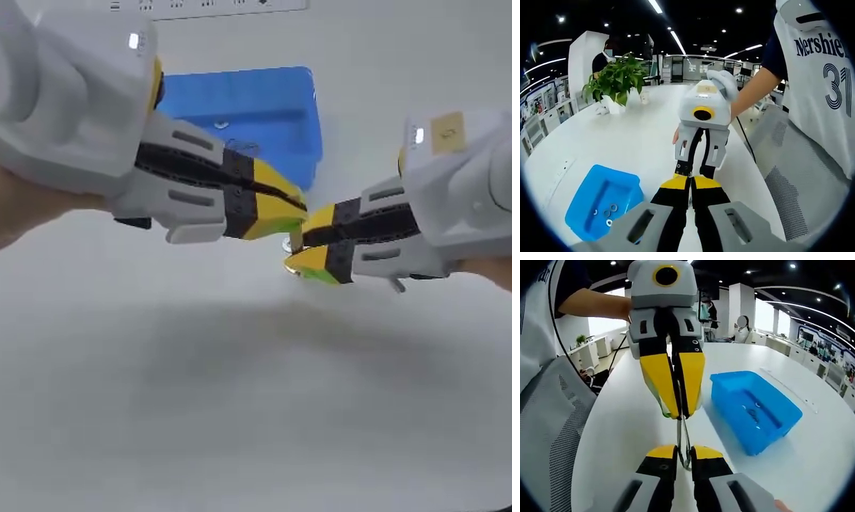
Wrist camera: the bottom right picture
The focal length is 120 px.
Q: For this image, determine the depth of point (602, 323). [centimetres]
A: Depth: 298 centimetres.
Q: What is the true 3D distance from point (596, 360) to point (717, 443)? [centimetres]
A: Straight line: 353 centimetres.
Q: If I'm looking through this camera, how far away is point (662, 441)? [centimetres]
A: 17 centimetres from the camera.
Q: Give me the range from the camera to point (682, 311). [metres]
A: 0.12 metres, roughly.
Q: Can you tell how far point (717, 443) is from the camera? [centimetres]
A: Around 16 centimetres.
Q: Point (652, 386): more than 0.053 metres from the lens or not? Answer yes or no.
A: Yes
